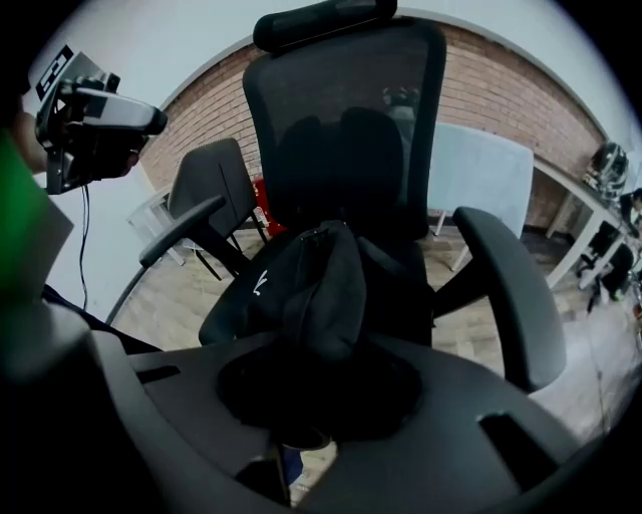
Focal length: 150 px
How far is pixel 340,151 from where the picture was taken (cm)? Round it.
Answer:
31 centimetres
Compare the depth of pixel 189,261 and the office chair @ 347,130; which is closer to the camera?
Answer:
The office chair @ 347,130
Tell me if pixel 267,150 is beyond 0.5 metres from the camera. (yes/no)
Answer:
No
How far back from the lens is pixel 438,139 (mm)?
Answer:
295 millimetres
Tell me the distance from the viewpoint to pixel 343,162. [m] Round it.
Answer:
0.32 metres
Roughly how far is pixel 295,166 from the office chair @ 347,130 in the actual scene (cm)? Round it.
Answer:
16 centimetres
